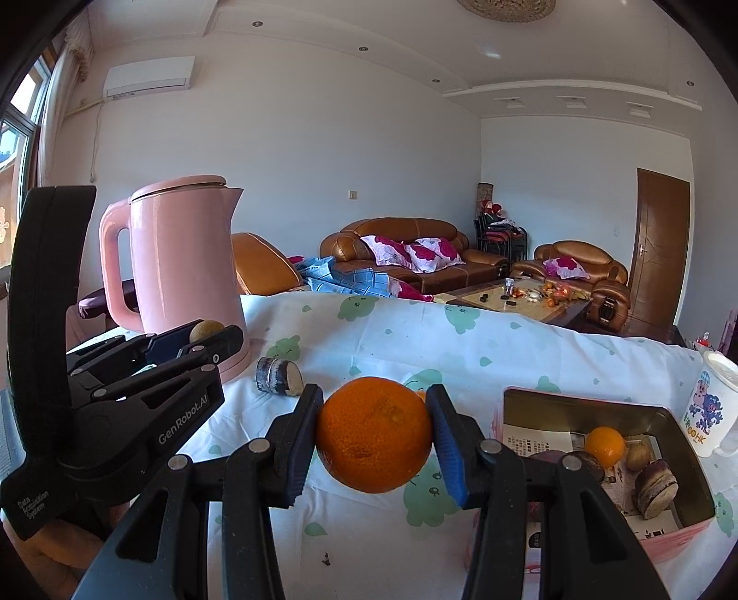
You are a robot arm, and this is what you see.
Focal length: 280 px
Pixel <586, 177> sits nine feet from the camera.
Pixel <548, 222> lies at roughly eleven feet from the camera.
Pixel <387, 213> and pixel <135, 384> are eleven feet apart.
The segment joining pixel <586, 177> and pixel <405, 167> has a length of nine feet.
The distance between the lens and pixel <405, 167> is ten feet.
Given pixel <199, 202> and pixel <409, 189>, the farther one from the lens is pixel <409, 189>.
